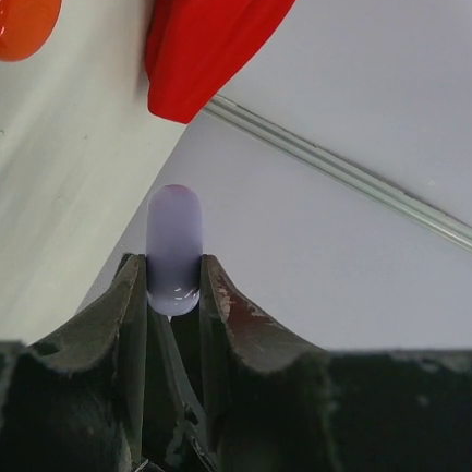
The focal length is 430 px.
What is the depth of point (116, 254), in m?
0.766
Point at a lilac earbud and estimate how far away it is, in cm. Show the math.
Pixel: (174, 218)
Edge pixels: (174, 185), (174, 315)
Span in the image = 315 - 185 = 130 px
True span ~ 4.5 cm
Distance from the camera = focal length * true span / span in the image = 430 * 4.5 / 130 = 14.9 cm
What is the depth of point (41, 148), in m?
0.291
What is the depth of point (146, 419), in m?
0.189
